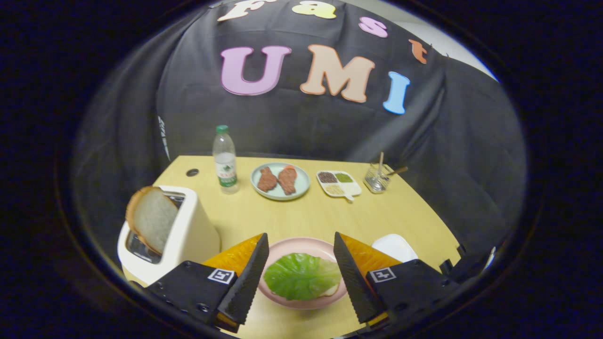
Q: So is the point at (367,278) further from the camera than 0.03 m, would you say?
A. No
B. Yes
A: B
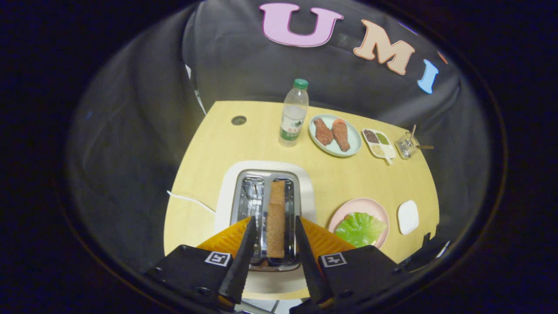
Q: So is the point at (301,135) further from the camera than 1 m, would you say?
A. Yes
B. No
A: B
